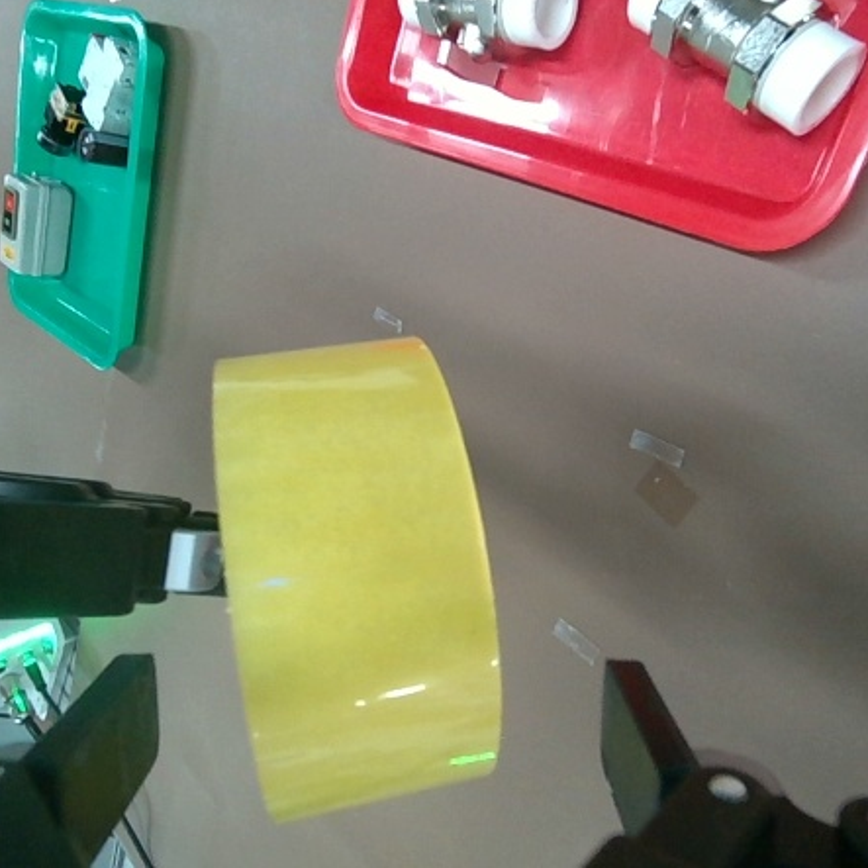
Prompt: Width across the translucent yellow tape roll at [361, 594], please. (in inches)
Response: Looks like 2.4 inches.

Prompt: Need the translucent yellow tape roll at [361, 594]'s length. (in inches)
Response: 4.8 inches, roughly.

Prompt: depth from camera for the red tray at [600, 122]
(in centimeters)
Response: Depth: 41.1 centimeters.

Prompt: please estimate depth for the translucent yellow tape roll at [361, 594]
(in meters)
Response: 0.179 meters or so.

